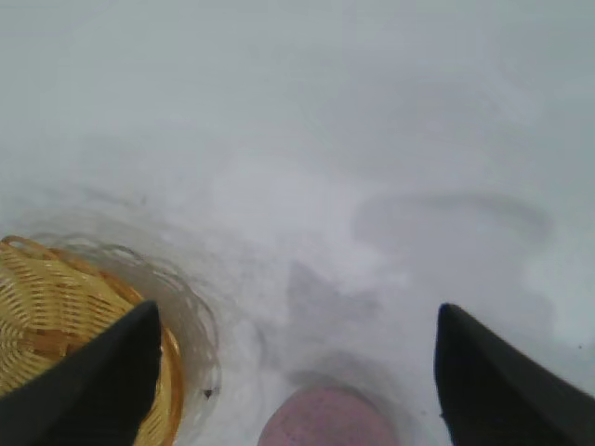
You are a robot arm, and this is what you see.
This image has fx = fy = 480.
Query: Give me the depth of the spot at x=230, y=426. Report lengths in centimeters.
Result: 25.0
Query: Tell me the distance from the camera to the spot at x=211, y=115. Report lengths in centimeters.
Result: 27.0
Query: Could you estimate how far the spot at x=453, y=432 is from the camera (centimeters)?
Result: 10.2
Query: How far from the camera would you say the spot at x=104, y=206 is (centimeters)?
Result: 28.3
Query: How far is the spot at x=411, y=45 to the spot at x=73, y=392 (centimeters)?
Result: 22.0
Query: what depth is the spot at x=223, y=15 at
Report lengths in centimeters.
Result: 27.6
